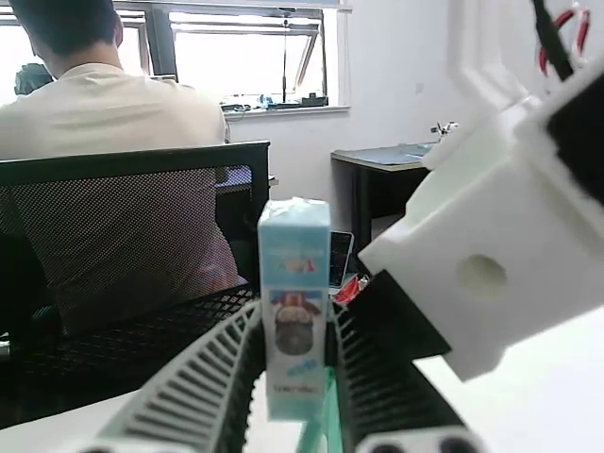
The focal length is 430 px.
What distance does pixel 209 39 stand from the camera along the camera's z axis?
6.746ft

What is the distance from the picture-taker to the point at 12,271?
0.613 meters

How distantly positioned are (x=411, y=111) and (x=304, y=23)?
0.779 m

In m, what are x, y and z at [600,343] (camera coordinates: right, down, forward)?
(0.333, 0.130, 0.474)

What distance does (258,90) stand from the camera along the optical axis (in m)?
2.195

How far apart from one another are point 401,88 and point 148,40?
1348 mm

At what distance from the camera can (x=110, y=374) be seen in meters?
0.642

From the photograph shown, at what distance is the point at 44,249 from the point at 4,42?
64.97 inches

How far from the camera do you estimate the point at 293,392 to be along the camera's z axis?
0.398ft

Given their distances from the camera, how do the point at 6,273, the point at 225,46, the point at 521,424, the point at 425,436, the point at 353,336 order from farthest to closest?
the point at 225,46 > the point at 6,273 > the point at 521,424 > the point at 353,336 > the point at 425,436

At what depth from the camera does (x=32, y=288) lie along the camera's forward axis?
0.638m

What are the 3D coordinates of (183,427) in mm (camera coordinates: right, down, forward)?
(-22, 38, 81)

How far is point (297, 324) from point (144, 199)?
57.0 cm

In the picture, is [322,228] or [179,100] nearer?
[322,228]

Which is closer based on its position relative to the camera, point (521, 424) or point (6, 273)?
point (521, 424)

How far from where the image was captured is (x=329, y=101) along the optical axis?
2306mm

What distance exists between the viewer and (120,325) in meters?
0.684

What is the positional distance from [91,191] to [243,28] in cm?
174.2

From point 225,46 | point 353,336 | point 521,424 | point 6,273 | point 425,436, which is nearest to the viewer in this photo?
point 425,436

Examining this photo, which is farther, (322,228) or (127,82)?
(127,82)

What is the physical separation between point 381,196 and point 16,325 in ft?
5.936

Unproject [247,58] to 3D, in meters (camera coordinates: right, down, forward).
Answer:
(-0.271, -0.840, 2.139)

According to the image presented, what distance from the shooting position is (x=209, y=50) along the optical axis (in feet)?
6.784
